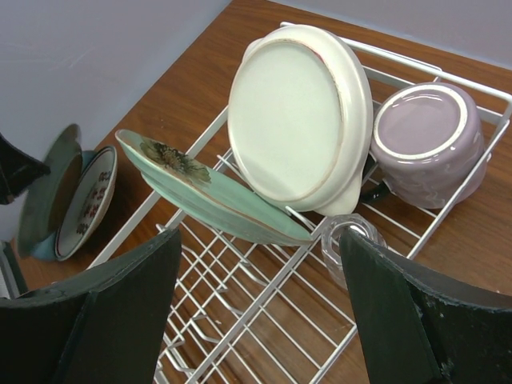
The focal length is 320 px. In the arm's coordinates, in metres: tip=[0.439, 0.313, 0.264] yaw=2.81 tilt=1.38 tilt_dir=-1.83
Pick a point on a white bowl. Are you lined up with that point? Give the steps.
White bowl: at (301, 112)
Where the gripper would land if lowered vertically: (339, 308)
Gap right in the image ≈ 0.005 m (measured in the arm's xy plane; from this camera angle, the point appears left of the landing spot)
Gap up in the image ≈ 0.153 m
Image right, in the arm's axes = (cos(yaw), sin(yaw)) = (cos(2.81), sin(2.81)) = (-0.946, 0.326)
Image up, in the arm's axes = (-sin(yaw), cos(yaw)) = (-0.326, -0.946)
Move = gap right × image right + gap up × image up = 0.005 × (-0.946, 0.326) + 0.153 × (-0.326, -0.946) = (-0.055, -0.143) m
Target = tip + move = (0.439, 0.313) + (-0.055, -0.143) = (0.384, 0.170) m
Length of the move = √((-0.055)² + (-0.143)²) = 0.153 m
Lined up (within 0.02 m)? 0.153 ≥ 0.02, so no
